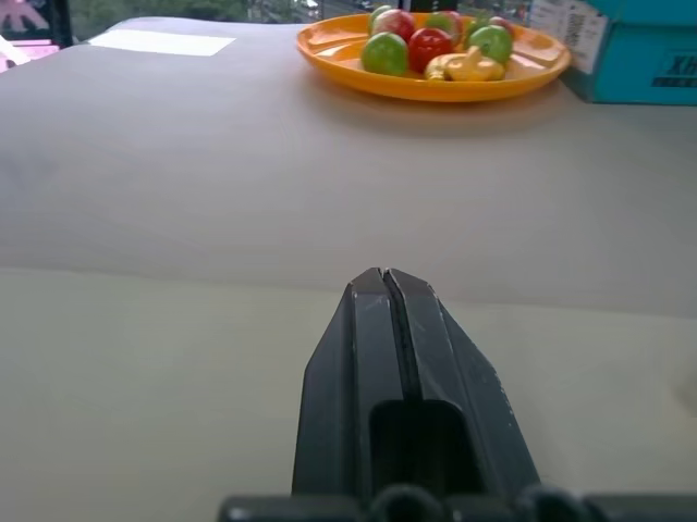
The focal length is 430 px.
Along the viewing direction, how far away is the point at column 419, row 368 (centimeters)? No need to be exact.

6 centimeters.

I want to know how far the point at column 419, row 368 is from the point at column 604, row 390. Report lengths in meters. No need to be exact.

0.09 meters.

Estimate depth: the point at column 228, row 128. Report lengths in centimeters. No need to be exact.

28 centimeters.

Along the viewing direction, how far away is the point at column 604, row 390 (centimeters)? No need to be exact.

13 centimeters.

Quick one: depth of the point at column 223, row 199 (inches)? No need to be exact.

8 inches.

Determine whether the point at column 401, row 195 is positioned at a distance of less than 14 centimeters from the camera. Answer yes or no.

No.

